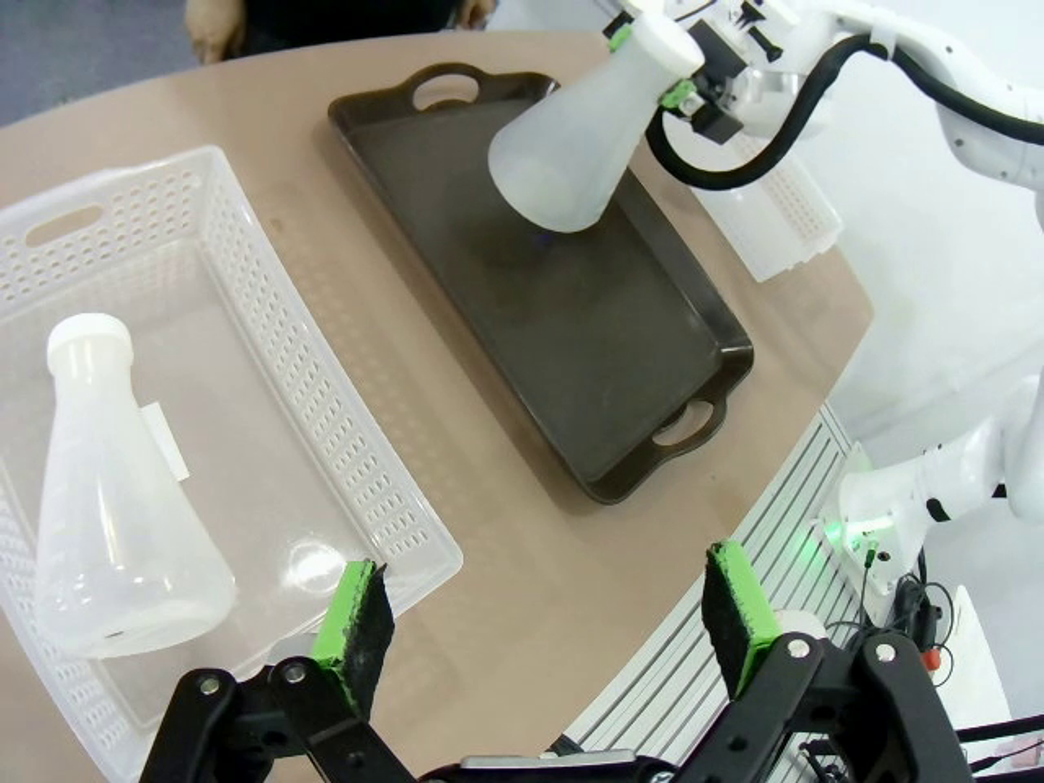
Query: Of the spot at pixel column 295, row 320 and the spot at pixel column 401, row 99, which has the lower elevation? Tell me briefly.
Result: It's the spot at pixel column 401, row 99.
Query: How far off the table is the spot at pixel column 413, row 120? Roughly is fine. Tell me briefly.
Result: Its height is 0 inches.
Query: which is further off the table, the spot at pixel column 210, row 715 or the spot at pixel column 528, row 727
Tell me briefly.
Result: The spot at pixel column 210, row 715 is higher.
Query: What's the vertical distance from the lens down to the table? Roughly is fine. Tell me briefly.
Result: The camera is at 14 inches.
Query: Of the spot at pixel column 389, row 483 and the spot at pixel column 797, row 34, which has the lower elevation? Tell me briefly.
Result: The spot at pixel column 389, row 483 is lower.
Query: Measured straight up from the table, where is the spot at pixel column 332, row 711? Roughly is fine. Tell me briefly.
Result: It's 10 inches up.
